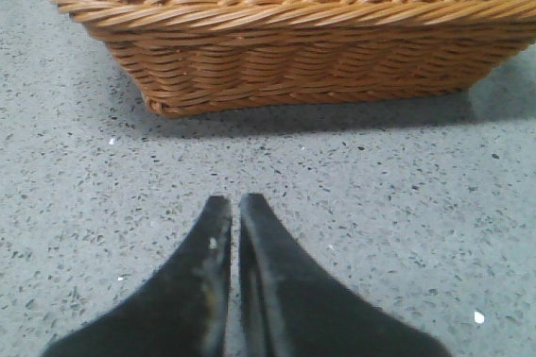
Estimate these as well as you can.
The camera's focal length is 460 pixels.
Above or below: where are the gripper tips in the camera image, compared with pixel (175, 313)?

In the camera image, the gripper tips are above pixel (175, 313).

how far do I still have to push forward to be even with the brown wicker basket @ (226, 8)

3.0 in or so.

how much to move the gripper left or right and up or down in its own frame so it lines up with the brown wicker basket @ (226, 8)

It's 0.1 in left and 2.0 in up.

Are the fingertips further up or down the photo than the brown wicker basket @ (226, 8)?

In the photo, the fingertips appear further down.

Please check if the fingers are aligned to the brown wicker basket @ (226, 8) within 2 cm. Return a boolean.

false

